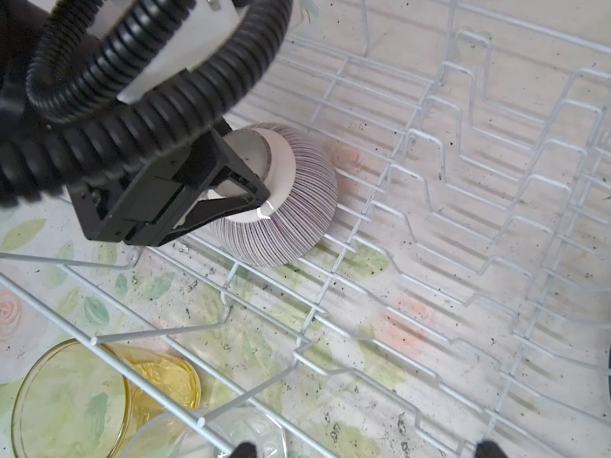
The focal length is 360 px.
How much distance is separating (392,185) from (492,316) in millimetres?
131

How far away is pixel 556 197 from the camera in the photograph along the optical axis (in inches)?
10.42

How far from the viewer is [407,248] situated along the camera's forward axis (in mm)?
293

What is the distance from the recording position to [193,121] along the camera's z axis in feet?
0.282

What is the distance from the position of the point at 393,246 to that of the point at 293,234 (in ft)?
0.287

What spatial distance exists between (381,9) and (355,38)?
0.040m

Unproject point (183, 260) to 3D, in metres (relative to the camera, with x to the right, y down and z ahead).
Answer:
(-0.109, 0.029, 0.361)

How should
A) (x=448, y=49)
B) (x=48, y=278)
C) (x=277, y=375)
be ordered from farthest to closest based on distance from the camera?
(x=48, y=278) → (x=448, y=49) → (x=277, y=375)

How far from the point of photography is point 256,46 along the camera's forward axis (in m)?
0.089

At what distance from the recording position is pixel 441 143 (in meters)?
0.308

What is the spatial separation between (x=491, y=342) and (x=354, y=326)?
0.351 feet

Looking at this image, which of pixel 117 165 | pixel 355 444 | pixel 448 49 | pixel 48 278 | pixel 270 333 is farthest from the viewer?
pixel 48 278

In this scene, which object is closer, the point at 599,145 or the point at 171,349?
the point at 599,145

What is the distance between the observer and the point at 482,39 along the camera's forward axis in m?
0.323

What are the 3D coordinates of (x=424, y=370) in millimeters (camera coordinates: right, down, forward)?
(83, 93, 236)

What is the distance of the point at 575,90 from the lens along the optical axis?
0.285 meters

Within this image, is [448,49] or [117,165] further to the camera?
[448,49]

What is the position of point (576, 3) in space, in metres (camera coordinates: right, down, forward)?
(0.248, -0.193, 0.308)

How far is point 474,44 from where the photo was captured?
0.329 m

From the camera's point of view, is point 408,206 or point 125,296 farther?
point 125,296

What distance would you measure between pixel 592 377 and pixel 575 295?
56 millimetres

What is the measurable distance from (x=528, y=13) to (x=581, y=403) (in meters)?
0.319

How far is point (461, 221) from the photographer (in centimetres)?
28.5
